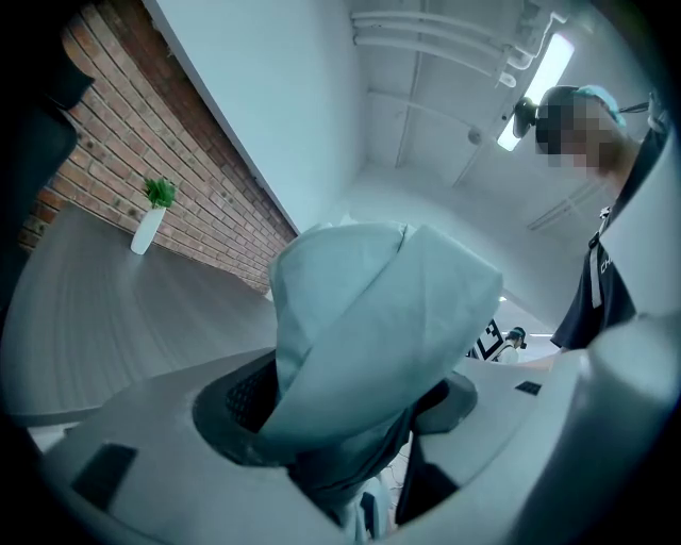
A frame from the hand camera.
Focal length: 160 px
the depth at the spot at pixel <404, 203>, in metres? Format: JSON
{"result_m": 2.021}
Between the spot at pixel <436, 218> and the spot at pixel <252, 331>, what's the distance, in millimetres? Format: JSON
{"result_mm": 2315}
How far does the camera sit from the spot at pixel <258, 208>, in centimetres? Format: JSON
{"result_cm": 113.5}
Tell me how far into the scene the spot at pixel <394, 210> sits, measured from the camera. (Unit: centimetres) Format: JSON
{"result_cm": 201.2}
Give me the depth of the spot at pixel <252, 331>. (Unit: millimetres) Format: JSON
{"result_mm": 541}
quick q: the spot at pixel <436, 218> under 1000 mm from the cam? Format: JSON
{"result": false}
